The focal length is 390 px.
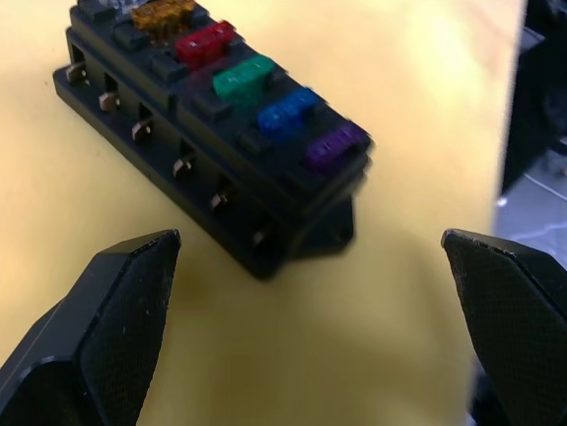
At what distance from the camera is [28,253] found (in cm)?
10.5

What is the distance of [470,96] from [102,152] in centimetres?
17.9

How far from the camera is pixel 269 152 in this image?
10.8 cm

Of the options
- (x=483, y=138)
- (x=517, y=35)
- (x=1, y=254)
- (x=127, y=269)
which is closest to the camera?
(x=127, y=269)

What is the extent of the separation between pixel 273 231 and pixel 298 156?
23 millimetres

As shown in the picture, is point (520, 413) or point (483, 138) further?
point (483, 138)

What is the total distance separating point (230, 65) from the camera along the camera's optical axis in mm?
121

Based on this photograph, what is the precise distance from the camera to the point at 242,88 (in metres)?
0.111

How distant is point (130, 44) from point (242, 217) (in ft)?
0.200

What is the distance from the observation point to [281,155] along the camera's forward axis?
0.356 ft

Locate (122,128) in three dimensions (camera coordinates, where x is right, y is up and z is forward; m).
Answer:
(-0.053, 0.028, 0.127)

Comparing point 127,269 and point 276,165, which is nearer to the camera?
point 127,269

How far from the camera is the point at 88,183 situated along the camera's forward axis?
0.125 m

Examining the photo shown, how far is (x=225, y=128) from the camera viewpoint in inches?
4.29

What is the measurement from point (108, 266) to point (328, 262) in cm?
7.3

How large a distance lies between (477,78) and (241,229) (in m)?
0.173

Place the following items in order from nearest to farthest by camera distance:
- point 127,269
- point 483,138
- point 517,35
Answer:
point 127,269 < point 483,138 < point 517,35

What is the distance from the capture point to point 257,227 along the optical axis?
11.5 cm

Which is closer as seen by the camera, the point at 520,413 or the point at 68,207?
the point at 520,413

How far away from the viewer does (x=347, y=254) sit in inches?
5.05

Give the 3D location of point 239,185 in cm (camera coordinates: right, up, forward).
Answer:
(-1.2, 0.8, 10.9)

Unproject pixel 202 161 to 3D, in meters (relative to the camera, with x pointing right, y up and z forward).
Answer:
(-0.024, 0.016, 0.117)
